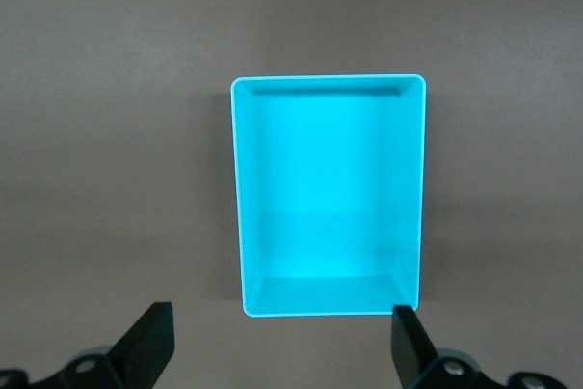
[request] How far do the fingertips need to slide left or right to match up with the empty turquoise bin @ (328, 195) (cm)? A rough figure will do.
[reply] 4 right
[request] How far does the arm still need to advance before the fingertips are even with the empty turquoise bin @ (328, 195) (cm)? A rough figure will do.
[reply] 41
